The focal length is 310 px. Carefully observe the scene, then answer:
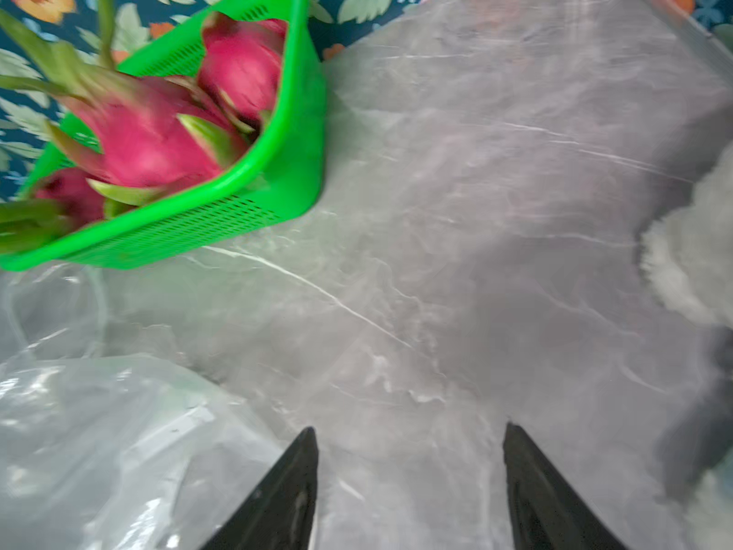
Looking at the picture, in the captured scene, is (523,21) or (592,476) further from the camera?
(523,21)

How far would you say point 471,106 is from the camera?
28.2 centimetres

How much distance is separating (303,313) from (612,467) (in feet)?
0.79

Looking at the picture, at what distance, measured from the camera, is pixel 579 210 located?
20.5 cm

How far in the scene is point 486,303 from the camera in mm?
216

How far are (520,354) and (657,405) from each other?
0.07 m

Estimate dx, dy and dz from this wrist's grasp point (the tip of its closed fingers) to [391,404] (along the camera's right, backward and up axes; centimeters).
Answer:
(0.7, -12.8, -3.9)

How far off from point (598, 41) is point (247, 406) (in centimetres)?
42.6

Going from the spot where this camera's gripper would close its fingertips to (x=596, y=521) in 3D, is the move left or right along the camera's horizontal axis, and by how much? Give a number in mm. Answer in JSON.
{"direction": "right", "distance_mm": 35}

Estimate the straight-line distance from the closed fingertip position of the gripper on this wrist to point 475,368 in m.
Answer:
0.13

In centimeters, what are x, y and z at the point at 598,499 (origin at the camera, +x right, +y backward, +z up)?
(12.4, -15.3, -11.2)

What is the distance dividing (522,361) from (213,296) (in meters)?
0.31

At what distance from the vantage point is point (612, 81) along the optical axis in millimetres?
224

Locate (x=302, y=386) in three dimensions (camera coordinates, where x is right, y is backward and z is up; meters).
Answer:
(-0.051, -0.264, -0.086)

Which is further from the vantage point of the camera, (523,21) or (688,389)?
(523,21)

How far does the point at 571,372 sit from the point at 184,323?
1.206ft

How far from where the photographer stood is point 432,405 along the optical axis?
21.0 centimetres

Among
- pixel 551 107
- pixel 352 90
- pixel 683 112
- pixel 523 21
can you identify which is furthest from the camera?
pixel 352 90

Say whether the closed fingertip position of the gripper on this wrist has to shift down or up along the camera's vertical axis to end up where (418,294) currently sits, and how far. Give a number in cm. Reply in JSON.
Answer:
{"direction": "up", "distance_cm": 3.4}

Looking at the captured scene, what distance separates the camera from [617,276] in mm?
181

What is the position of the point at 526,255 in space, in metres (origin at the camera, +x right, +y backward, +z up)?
(0.117, -0.213, 0.014)

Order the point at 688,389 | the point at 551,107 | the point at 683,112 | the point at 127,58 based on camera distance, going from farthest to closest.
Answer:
the point at 127,58
the point at 551,107
the point at 683,112
the point at 688,389

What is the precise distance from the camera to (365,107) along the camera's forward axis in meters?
0.35

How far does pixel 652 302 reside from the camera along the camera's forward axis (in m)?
0.17

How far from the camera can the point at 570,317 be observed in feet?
0.61

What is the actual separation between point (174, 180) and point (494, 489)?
324 mm

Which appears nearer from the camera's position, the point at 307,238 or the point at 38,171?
the point at 307,238
